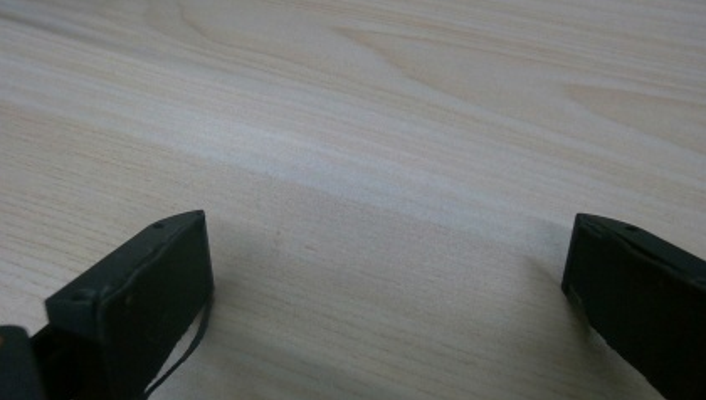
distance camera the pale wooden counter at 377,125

12.3 cm

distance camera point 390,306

9.6 cm

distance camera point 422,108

12.6 cm

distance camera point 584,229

7.8 cm

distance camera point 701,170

11.4 cm

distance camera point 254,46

14.0 cm

